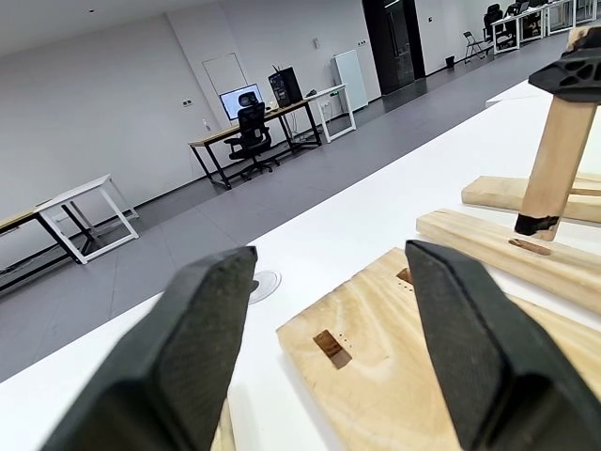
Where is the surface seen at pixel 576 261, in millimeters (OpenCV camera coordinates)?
(197, 16, 209)

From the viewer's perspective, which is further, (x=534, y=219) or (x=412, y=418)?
(x=534, y=219)

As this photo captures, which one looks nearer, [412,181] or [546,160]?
[546,160]

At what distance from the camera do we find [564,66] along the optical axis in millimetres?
178

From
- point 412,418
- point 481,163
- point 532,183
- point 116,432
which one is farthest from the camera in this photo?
point 481,163

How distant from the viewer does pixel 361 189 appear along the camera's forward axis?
1.686 ft

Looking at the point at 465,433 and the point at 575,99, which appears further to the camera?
the point at 575,99

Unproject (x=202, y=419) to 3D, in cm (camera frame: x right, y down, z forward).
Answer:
(-2.4, 4.0, 6.3)

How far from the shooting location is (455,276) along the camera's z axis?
67 mm

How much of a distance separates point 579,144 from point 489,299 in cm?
20.9

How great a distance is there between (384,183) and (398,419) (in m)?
0.41

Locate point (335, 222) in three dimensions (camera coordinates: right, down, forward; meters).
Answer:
(0.041, -0.028, 0.439)

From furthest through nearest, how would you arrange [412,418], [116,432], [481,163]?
[481,163], [412,418], [116,432]

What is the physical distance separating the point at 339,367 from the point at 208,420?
0.14m

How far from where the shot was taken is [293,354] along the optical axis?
0.22 m

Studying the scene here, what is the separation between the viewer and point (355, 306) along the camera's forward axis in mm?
235

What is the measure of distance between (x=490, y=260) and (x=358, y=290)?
0.397ft

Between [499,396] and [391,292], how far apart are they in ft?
0.61

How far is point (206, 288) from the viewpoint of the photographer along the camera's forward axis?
6.7 centimetres

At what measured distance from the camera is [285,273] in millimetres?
362

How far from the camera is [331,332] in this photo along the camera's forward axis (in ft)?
0.73

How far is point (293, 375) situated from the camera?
220mm

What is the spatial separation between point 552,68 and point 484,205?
17.6 centimetres
